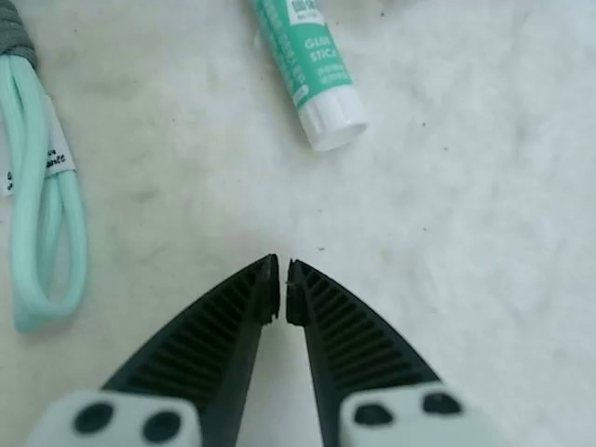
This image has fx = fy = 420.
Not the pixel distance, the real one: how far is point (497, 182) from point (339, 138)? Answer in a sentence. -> The vector from point (497, 182) to point (339, 138) has a length of 6.5cm.
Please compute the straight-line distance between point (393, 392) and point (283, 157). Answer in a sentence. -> The segment joining point (393, 392) and point (283, 157) has a length of 10.6cm.
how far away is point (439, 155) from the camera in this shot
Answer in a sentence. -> From where the picture was taken, point (439, 155) is about 16.6cm away.
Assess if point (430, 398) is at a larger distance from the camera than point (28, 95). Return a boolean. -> false
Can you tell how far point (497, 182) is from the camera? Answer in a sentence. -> The camera depth at point (497, 182) is 16.4cm.
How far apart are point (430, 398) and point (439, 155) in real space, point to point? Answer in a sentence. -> As the crow flies, point (430, 398) to point (439, 155) is 10.9cm.
